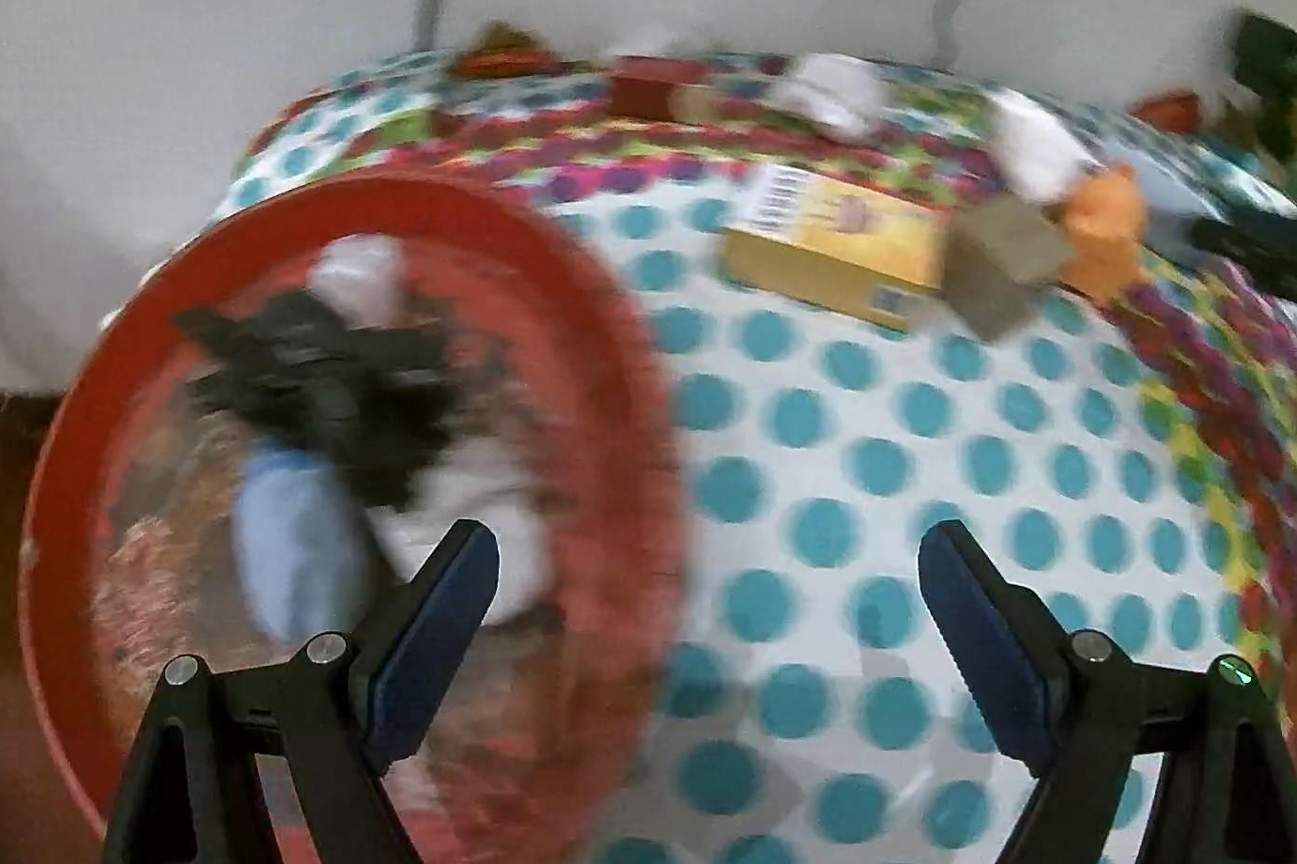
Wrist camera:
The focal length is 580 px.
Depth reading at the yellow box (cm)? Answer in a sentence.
From the viewpoint of this photo, the yellow box is 22.2 centimeters away.
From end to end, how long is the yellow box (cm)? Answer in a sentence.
In the real world, the longest dimension of the yellow box is about 8.6 centimeters.
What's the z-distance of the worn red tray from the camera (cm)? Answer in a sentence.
By my estimate, the worn red tray is 13.0 centimeters from the camera.
